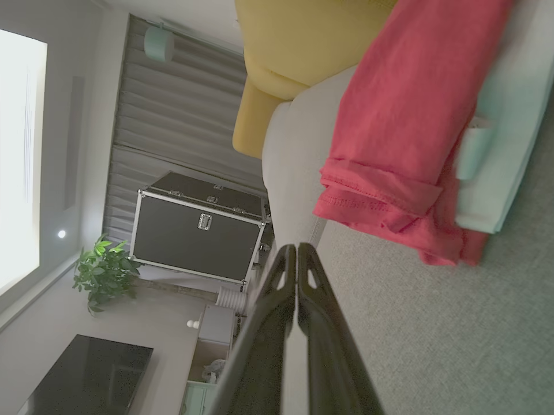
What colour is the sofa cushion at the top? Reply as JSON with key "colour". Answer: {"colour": "yellow"}
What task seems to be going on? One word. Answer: Tidying
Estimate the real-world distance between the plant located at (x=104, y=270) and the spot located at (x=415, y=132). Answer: 3.53 metres.
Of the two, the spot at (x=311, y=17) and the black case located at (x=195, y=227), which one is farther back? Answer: The black case located at (x=195, y=227).
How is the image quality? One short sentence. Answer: The image looks hazy and washed out, with an overexposed bright area at the left edge.
